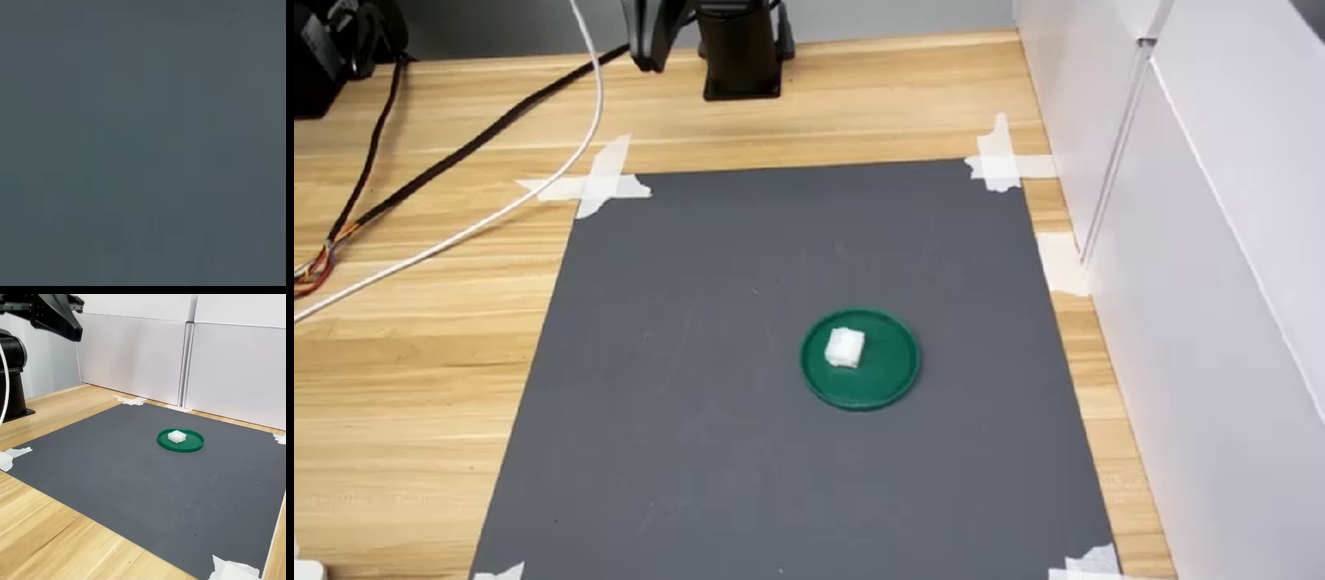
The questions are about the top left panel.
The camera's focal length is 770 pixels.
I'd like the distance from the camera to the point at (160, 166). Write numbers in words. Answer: fourteen inches
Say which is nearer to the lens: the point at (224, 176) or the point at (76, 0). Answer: the point at (224, 176)
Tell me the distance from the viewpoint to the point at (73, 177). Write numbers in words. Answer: fourteen inches
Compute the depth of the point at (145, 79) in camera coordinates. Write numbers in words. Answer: fifteen inches
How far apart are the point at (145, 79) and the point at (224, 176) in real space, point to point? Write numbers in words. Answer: three inches
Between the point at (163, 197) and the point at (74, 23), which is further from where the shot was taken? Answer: the point at (74, 23)
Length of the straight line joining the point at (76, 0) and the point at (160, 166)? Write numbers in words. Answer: five inches
